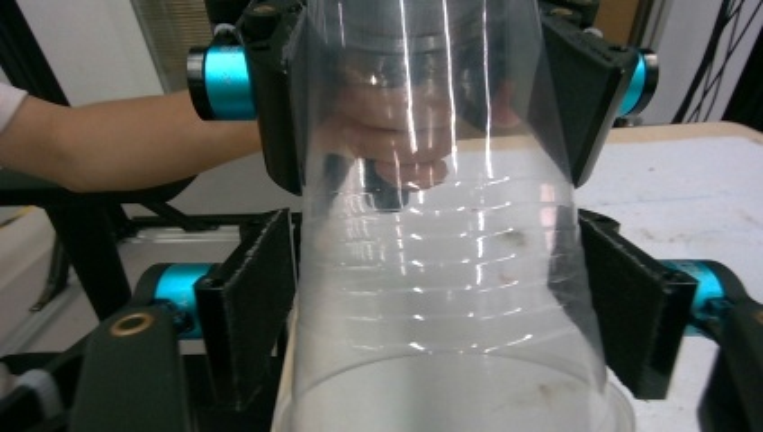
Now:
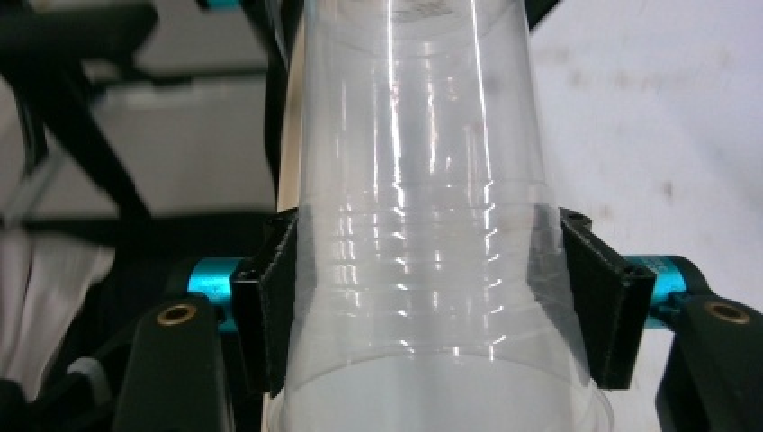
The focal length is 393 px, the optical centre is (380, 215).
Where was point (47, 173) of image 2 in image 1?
[58, 308]
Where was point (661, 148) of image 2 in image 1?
hidden
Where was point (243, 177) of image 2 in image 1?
hidden
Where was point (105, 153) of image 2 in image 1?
[118, 291]
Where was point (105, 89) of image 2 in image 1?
[137, 229]
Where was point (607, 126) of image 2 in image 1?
hidden
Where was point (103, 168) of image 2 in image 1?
[112, 306]
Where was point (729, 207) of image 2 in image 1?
out of view
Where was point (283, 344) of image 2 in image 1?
on the gripper
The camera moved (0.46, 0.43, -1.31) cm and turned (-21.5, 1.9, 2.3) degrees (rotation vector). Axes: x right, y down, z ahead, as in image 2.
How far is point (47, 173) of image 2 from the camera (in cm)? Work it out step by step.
In image 1: (58, 308)
Lens distortion: small
With the camera's turn undone = (58, 308) rotated by (21.5, -1.9, -2.3) degrees = (45, 172)
Parallax in x = 45 - 47 = -2 px, too small to triangulate
Estimated depth ≈ 125.9 cm
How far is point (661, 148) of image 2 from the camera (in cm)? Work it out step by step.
In image 1: hidden, so can't triangulate
Estimated depth ≈ 28.9 cm
